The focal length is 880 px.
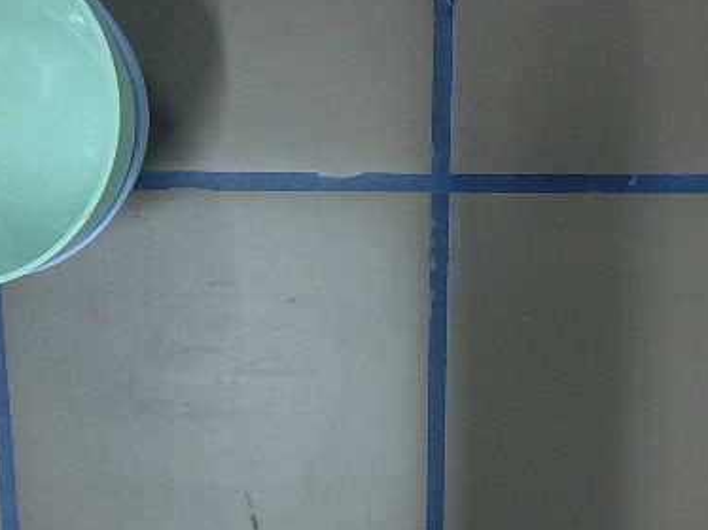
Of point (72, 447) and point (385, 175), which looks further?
point (72, 447)

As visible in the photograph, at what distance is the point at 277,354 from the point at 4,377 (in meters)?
0.149

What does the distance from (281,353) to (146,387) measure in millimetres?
76

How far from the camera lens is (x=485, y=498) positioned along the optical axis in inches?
19.32

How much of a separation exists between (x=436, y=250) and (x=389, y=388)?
8.1 centimetres

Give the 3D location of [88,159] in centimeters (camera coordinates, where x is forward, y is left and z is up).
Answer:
(45.2, 13.3, 5.3)

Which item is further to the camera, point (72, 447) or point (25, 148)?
point (72, 447)

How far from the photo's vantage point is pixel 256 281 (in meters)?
0.475

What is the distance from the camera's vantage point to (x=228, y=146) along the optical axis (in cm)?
46.3

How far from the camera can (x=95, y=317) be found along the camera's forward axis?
48.5 centimetres

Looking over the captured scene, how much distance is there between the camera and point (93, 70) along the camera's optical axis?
0.442 metres

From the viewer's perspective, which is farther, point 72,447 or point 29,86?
point 72,447

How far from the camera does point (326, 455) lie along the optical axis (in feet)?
1.613

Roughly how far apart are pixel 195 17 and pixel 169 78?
0.034 meters

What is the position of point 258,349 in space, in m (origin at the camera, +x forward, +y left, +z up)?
(0.482, 0.052, -0.046)

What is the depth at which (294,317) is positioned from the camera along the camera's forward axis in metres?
0.478

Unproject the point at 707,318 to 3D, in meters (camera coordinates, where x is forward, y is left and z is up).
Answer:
(0.464, -0.191, -0.029)

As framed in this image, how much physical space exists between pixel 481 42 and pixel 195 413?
252 mm

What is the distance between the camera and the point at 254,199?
1.533ft

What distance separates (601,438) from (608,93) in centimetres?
18.9

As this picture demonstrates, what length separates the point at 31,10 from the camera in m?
0.426
